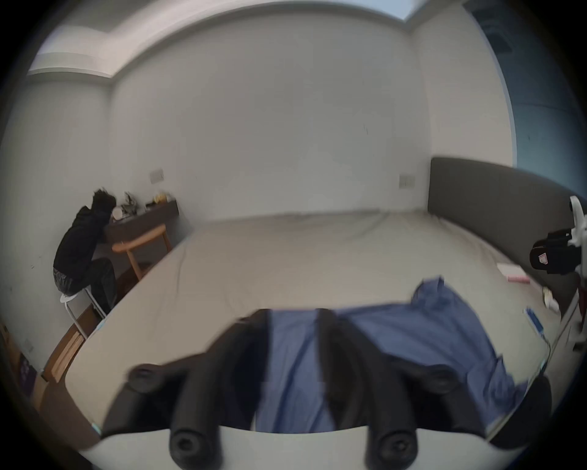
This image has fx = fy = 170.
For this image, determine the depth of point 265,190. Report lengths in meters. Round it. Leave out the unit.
1.29

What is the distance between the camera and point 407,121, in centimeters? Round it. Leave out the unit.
104

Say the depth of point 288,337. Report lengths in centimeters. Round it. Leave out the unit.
38

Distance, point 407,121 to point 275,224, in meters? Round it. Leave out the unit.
1.40

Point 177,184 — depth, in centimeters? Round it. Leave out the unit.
124

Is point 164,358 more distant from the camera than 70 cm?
no

